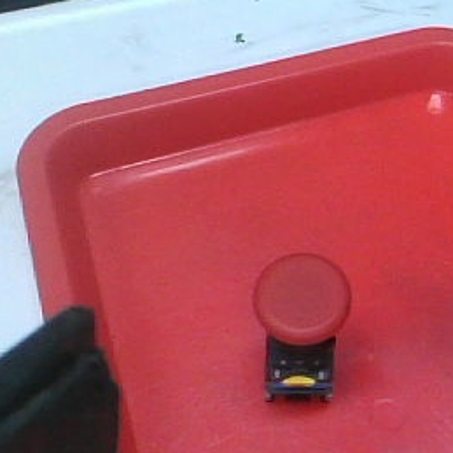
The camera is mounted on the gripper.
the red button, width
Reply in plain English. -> Something like 0.037 m.
